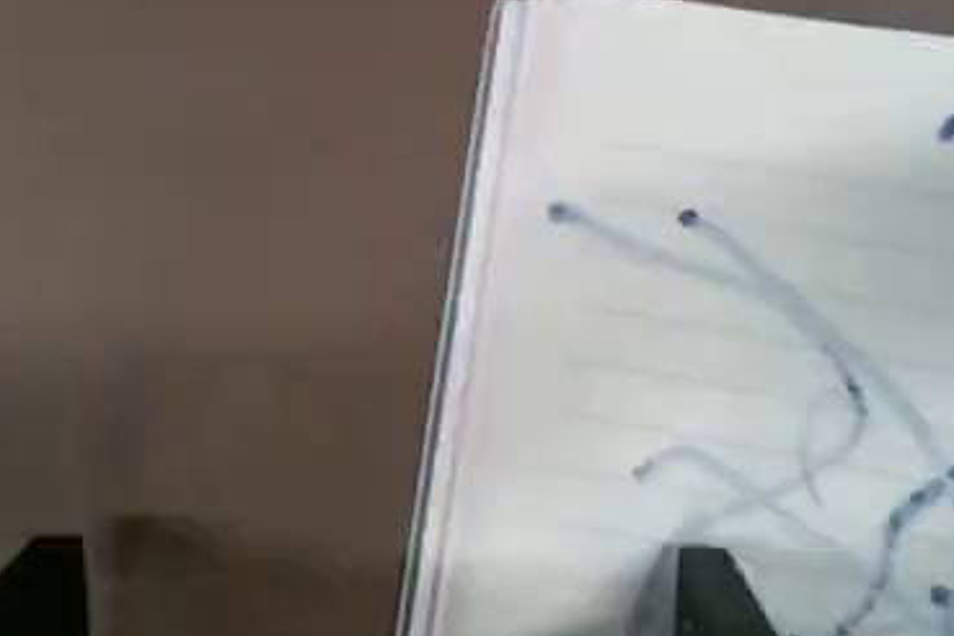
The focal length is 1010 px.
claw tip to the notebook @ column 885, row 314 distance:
8 cm
